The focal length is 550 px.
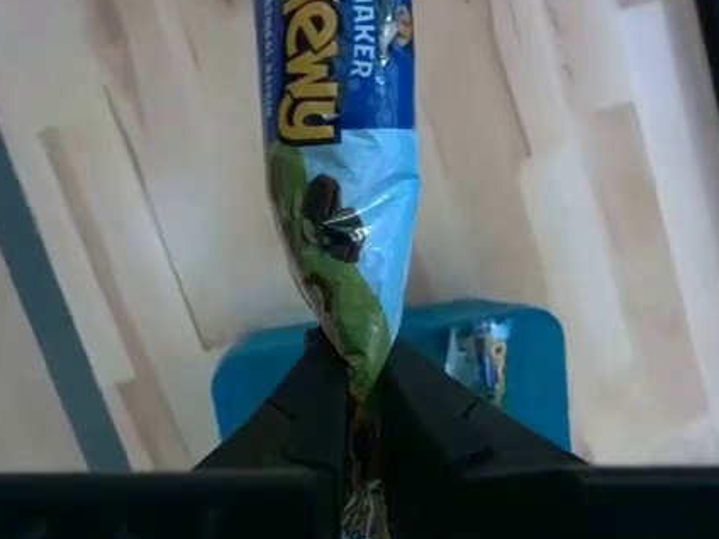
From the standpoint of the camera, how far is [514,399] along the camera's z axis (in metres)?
0.32

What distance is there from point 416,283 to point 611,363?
146mm

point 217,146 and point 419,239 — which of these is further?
point 419,239

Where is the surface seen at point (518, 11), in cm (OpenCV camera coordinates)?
(9.5, -15.7, 34.1)

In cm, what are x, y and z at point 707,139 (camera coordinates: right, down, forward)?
(22.4, -8.4, 37.3)

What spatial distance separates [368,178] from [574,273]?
31.3cm

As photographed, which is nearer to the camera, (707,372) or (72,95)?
(72,95)

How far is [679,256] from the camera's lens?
1.249 ft

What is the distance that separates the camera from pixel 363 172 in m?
0.09

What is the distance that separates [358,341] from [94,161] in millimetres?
279

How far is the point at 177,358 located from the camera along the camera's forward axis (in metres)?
0.33

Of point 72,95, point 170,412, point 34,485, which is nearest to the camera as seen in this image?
point 34,485

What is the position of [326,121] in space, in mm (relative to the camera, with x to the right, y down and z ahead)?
(-5, -23, 87)

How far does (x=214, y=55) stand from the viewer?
0.31m

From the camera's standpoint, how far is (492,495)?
51 millimetres

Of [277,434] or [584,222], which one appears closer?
[277,434]

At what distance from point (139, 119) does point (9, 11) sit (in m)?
0.09

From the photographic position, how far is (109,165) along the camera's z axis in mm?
310

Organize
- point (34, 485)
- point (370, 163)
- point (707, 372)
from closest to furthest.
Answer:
point (34, 485) < point (370, 163) < point (707, 372)

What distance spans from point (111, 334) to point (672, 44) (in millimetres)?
393

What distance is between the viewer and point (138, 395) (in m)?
0.33

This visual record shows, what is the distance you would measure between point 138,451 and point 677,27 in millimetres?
430

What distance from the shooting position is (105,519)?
34mm
